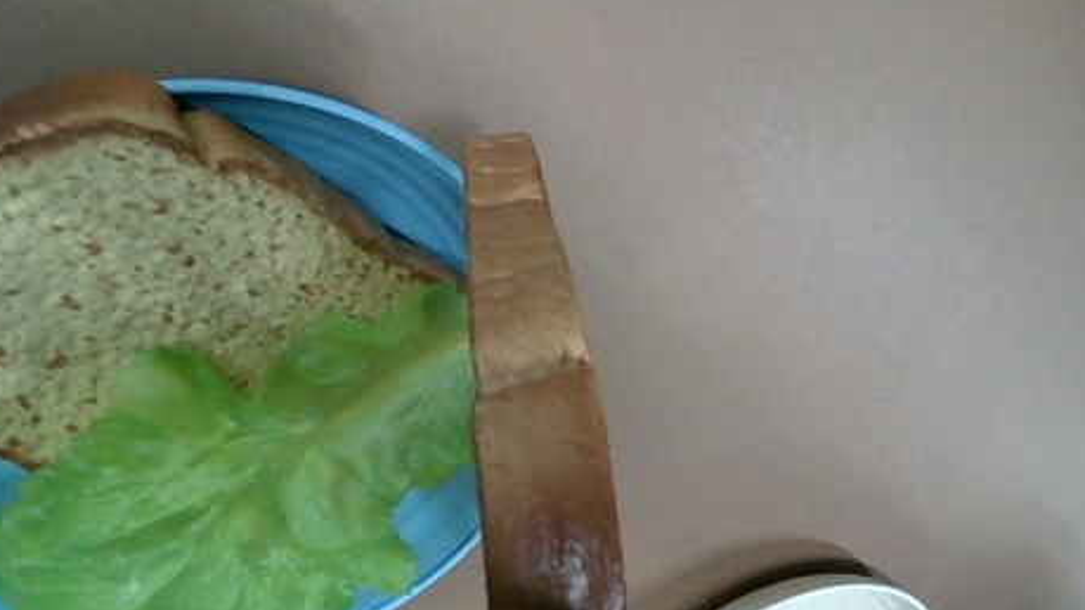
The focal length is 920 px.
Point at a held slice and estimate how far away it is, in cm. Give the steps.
Pixel: (542, 417)
Opposite edges: (473, 424), (600, 414)
Size in pixels = √((600 − 473)² + (424 − 414)²) = 127 px
Physical size ≈ 1.7 cm
Depth = focal length × physical size ÷ size in pixels = 920 × 1.7 ÷ 127 = 12.3 cm
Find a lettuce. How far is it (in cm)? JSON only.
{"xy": [232, 500], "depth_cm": 26.7}
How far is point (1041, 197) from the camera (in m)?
0.392
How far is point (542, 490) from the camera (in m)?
0.120
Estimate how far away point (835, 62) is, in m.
0.321
